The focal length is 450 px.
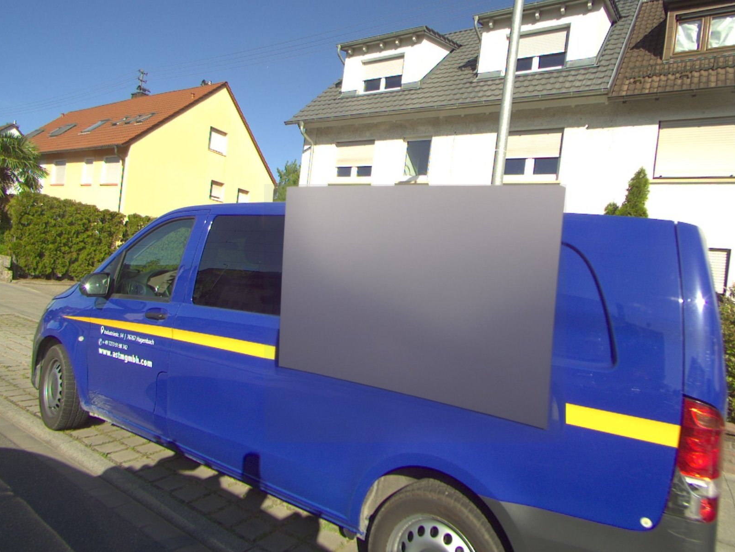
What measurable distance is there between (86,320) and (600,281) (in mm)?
3548

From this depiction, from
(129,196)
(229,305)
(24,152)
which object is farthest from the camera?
(129,196)

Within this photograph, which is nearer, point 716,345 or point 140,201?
point 716,345

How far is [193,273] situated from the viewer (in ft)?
9.64

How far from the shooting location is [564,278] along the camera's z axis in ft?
5.78

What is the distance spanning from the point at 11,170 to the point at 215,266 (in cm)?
2043

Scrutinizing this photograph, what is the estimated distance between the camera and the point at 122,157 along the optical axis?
22.3 m

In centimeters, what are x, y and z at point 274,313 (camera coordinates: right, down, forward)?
(-49, 20, 244)

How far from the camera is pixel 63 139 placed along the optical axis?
90.8 feet

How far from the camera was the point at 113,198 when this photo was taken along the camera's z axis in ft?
73.9

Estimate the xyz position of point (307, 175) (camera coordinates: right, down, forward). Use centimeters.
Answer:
(-202, -324, 1557)

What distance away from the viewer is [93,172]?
23.9 m

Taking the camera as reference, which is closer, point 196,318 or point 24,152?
point 196,318

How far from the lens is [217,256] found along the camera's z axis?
289 cm

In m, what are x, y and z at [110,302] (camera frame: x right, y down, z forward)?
(-1.85, 0.19, 3.36)

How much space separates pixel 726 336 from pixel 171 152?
2521cm

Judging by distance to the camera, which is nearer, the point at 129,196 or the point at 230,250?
the point at 230,250

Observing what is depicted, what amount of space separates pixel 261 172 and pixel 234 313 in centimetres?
2681

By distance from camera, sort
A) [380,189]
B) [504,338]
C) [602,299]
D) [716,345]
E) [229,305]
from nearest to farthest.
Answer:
[716,345], [602,299], [504,338], [229,305], [380,189]

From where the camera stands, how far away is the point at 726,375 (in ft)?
4.72

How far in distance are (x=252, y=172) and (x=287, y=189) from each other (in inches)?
1447

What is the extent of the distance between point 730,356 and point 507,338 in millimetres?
740

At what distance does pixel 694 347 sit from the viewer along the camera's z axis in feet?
4.76
